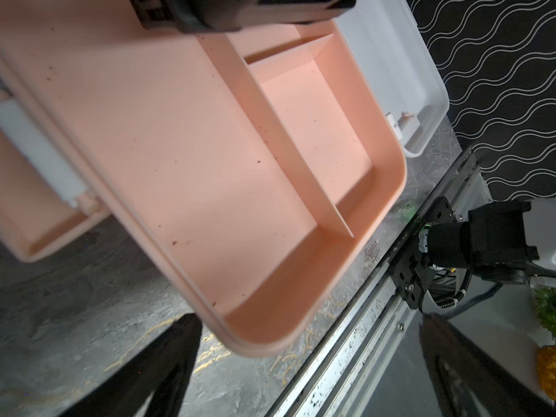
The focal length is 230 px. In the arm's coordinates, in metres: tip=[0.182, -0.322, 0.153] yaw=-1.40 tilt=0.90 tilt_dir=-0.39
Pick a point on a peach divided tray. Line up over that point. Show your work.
Peach divided tray: pixel (186, 144)
Spot straight below the gripper: (225, 293)
Error right in the picture ≈ -0.051 m
Error up in the picture ≈ 0.083 m
Picture right, in the arm's axes = (cos(yaw), sin(yaw)) = (cos(-1.40), sin(-1.40)) = (0.170, -0.985)
Picture up, in the arm's axes = (-sin(yaw), cos(yaw)) = (0.985, 0.170)
Move = error right * picture right + error up * picture up = -0.051 * (0.170, -0.985) + 0.083 * (0.985, 0.170) = (0.073, 0.064) m
Goal = tip + move = (0.182, -0.322) + (0.073, 0.064) = (0.255, -0.258) m
Distance to move = sqrt(0.073^2 + 0.064^2) = 0.097 m
Lined up already (within 0.02 m)? 0.097 >= 0.02, so no
